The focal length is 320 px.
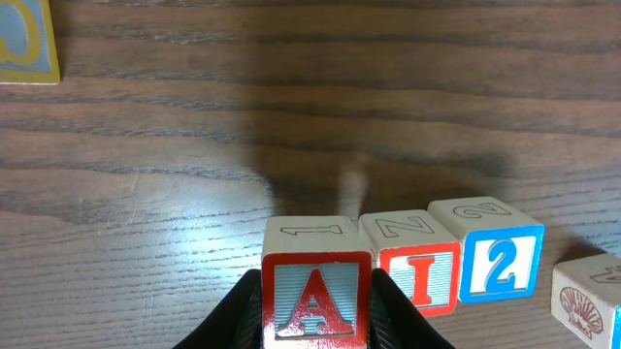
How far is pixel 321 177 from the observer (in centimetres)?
12.7

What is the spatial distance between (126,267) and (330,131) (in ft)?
0.332

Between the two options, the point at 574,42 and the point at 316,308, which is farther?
the point at 574,42

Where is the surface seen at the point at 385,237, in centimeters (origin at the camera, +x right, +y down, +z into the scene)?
(2.5, 2.2, 11.0)

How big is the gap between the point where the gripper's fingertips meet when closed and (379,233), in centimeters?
3.3

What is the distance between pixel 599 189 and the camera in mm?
141

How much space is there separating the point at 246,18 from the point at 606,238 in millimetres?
188

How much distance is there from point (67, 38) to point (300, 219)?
100 mm

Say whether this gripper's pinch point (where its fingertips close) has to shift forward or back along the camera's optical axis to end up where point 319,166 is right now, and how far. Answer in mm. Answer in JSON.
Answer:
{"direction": "forward", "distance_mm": 31}

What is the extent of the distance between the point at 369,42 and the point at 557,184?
105 mm

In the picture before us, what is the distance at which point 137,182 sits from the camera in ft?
0.398

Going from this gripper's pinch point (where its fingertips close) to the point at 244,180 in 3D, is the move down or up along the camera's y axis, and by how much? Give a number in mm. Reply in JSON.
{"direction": "up", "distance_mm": 31}

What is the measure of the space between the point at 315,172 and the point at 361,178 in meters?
0.019

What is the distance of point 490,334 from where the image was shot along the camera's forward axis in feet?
0.518

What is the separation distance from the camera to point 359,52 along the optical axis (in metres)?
0.116

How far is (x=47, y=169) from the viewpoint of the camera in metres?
0.117

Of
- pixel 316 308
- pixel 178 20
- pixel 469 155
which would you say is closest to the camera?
pixel 316 308

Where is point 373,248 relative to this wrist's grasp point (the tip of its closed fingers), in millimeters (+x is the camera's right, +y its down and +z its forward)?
(22, -8, 15)

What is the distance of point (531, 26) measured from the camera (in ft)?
0.389

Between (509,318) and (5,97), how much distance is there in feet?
0.765

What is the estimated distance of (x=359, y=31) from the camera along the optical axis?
0.373 ft

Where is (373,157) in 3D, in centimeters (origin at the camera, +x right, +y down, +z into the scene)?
(2.4, -0.7, 12.7)

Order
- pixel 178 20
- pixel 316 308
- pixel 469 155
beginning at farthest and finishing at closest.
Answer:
1. pixel 469 155
2. pixel 178 20
3. pixel 316 308

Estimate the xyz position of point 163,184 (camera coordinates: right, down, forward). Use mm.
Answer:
(-58, 4, 122)

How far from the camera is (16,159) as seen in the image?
0.377ft

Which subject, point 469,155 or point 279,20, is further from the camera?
point 469,155

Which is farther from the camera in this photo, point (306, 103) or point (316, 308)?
point (306, 103)
